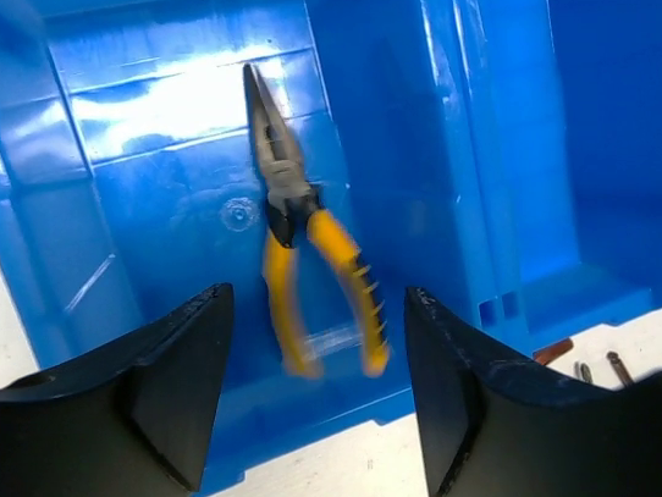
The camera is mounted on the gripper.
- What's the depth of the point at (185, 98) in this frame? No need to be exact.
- 24 cm
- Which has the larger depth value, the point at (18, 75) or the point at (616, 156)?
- The point at (616, 156)
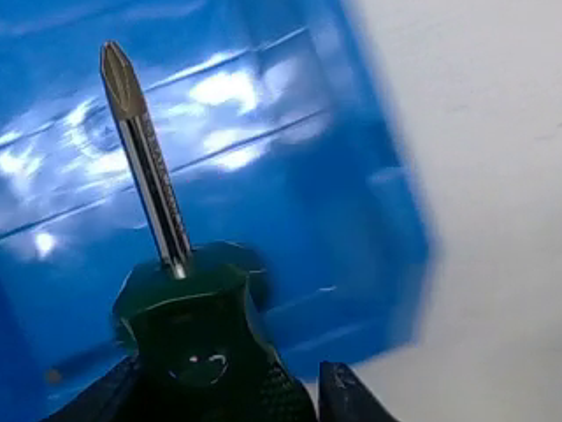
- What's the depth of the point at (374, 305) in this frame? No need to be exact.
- 23 cm
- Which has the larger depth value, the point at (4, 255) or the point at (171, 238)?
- The point at (4, 255)
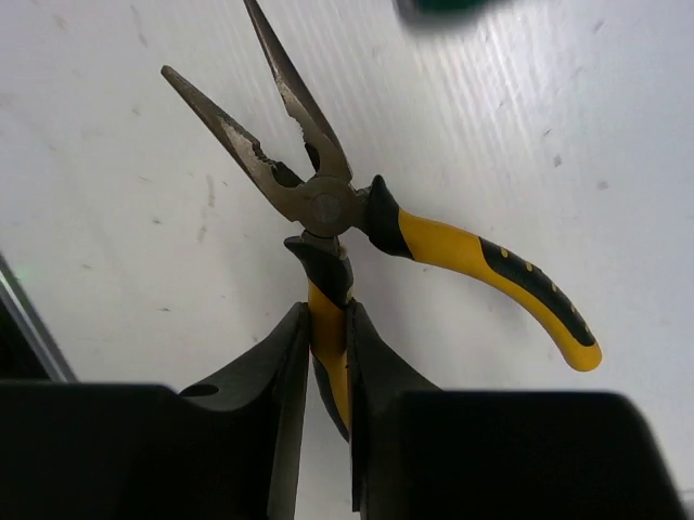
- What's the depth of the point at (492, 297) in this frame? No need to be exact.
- 20 cm
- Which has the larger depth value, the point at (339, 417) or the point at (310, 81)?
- The point at (310, 81)
